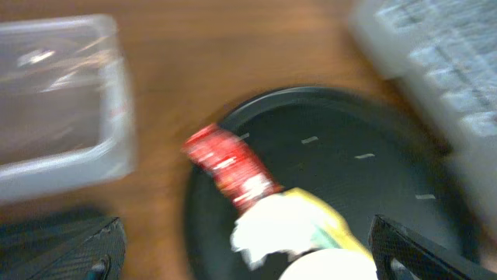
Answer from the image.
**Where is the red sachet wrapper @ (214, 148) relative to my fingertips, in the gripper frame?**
left by 42 millimetres, down by 72 millimetres, forward by 201 millimetres

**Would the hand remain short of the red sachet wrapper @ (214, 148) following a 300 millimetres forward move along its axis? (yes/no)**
no

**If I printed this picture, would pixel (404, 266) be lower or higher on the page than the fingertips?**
lower

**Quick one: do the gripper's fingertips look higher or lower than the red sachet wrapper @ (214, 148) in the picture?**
lower

